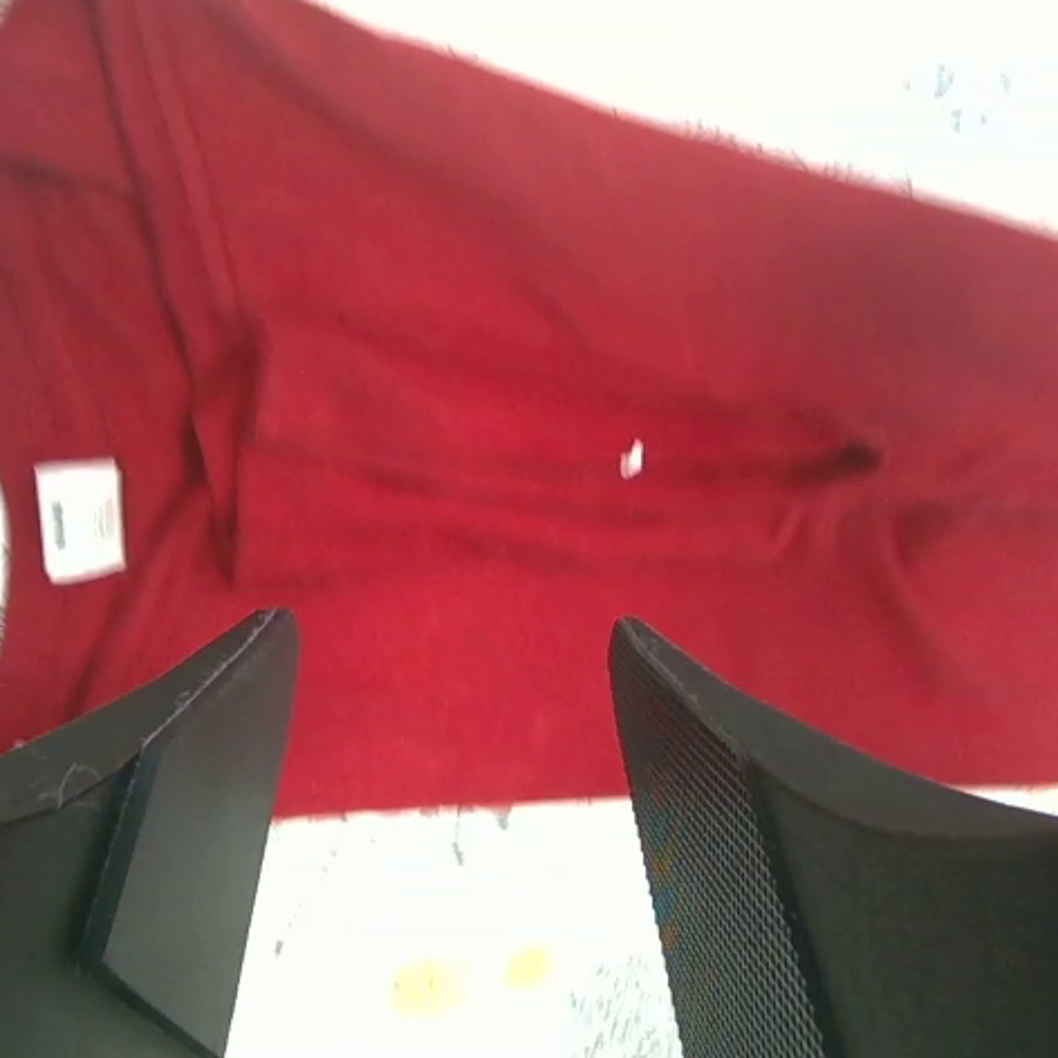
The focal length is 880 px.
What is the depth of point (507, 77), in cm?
23.1
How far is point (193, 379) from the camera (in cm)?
21.7
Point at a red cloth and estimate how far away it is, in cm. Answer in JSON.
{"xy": [368, 294], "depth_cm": 22.1}
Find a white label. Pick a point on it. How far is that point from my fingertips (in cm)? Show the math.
Where the fingertips would meet: at (445, 635), depth: about 14.9 cm
White label: at (79, 492), depth: about 21.1 cm
Forward = object depth - fingertip depth = 21.1 - 14.9 = 6.2 cm
Right of the fingertips: about -8.9 cm
Down from the fingertips: about -2.7 cm
Total distance = sqrt(forward^2 + right^2 + down^2) = sqrt(6.2^2 + (-8.9)^2 + (-2.7)^2) = 11.2 cm
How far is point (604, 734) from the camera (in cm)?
30.1
